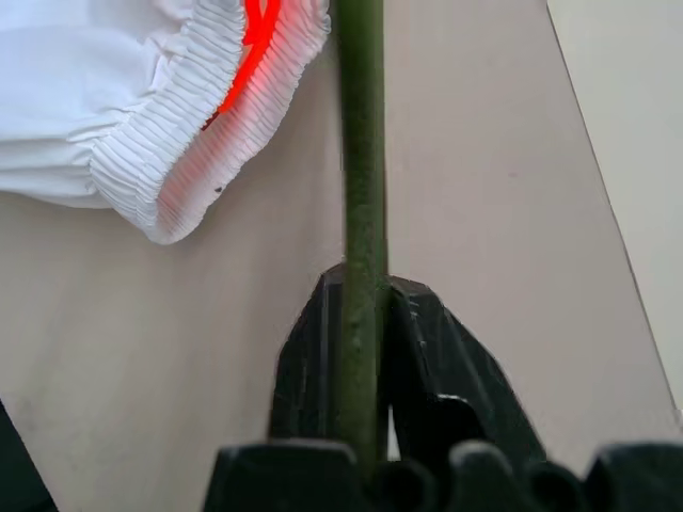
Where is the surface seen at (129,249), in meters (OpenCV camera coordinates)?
(-0.084, -0.003, 0.171)

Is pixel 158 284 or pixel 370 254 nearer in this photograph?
pixel 370 254

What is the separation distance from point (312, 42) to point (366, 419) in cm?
12.9

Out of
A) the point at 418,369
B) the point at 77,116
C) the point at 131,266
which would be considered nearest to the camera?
the point at 418,369

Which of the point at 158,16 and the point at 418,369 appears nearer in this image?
the point at 418,369

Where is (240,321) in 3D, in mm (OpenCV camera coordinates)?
(-40, 28, 178)

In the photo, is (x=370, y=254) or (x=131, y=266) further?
(x=131, y=266)

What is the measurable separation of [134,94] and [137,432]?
0.126 metres

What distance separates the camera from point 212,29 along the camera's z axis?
0.129 m

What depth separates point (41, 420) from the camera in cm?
15.5

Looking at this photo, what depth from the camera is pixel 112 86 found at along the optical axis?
126mm

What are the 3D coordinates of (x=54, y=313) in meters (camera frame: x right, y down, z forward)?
(-0.110, 0.023, 0.164)

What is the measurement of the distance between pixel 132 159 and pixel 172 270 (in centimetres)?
6.4

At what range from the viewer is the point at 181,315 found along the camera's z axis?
0.174m

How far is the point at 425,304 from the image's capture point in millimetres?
70

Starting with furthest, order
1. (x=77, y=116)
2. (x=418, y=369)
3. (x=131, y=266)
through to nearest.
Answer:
(x=131, y=266), (x=77, y=116), (x=418, y=369)

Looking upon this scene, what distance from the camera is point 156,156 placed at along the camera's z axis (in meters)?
0.129

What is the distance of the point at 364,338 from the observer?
0.221 feet

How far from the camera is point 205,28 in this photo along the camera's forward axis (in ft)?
0.427

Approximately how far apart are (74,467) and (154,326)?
2.29 inches

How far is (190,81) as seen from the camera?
0.132 metres
